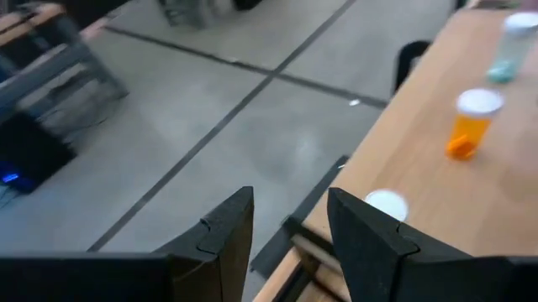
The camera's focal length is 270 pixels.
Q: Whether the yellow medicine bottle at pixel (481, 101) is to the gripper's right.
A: Yep
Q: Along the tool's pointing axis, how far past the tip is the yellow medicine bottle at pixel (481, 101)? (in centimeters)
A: ~10.5 centimeters
